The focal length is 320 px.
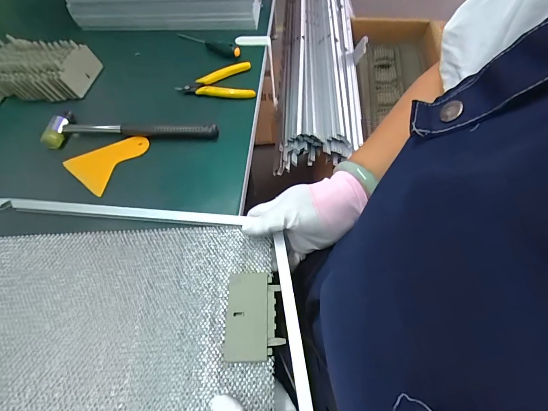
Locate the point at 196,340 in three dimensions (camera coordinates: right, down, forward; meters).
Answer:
(-0.075, 0.132, 0.314)

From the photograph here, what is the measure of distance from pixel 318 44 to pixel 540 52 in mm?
698

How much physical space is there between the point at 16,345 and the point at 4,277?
7.8cm

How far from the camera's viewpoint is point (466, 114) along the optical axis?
187 millimetres

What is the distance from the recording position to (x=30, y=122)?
0.497 m

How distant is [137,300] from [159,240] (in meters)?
0.068

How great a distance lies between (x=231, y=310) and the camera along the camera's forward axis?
324mm

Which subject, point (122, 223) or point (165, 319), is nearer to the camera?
point (165, 319)

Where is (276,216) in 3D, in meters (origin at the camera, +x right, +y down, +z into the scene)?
(0.003, 0.011, 0.332)

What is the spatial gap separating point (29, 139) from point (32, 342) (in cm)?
30.9

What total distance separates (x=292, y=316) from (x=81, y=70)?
500 mm

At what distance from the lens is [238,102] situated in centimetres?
49.2

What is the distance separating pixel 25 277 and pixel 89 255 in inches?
2.66

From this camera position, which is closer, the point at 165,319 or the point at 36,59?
the point at 165,319

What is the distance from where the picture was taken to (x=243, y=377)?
0.292 metres

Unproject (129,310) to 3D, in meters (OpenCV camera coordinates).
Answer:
(-0.150, 0.109, 0.336)

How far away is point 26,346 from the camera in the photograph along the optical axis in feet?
1.055

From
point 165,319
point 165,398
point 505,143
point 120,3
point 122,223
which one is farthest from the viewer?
point 120,3

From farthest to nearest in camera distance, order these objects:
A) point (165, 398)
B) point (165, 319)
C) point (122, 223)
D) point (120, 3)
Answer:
point (120, 3)
point (122, 223)
point (165, 319)
point (165, 398)

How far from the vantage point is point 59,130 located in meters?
0.461

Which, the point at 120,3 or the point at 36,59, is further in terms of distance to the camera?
the point at 120,3

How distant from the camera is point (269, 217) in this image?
0.336 meters

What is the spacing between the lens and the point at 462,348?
0.150 meters
